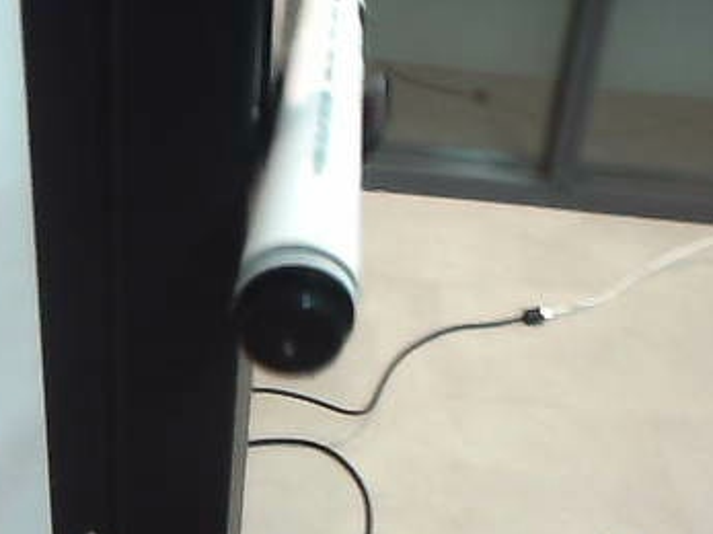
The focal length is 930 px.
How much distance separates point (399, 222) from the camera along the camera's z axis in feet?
5.469

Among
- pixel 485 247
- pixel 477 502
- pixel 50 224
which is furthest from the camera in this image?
pixel 485 247

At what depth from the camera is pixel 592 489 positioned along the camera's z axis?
119.5 cm

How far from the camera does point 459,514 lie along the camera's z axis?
3.826ft

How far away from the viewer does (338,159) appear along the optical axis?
5.40 inches

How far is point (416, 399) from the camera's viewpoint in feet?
4.271

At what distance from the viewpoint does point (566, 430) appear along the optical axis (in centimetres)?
127.1

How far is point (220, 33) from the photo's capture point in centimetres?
13.5

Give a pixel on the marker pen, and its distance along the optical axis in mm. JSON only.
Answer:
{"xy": [309, 165], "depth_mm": 133}

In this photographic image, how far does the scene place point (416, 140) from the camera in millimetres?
1698

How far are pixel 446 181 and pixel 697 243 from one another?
48.1 centimetres

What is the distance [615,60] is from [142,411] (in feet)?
5.062

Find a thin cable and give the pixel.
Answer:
(391,360)

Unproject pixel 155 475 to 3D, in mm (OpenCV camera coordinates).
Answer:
(-37, 38, 181)

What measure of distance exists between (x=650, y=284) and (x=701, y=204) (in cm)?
24.2

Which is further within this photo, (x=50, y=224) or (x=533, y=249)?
(x=533, y=249)

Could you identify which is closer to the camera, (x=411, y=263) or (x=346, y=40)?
(x=346, y=40)

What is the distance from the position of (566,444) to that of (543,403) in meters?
0.078

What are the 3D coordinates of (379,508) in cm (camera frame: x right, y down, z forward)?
(2.9, 29.3, 117.1)
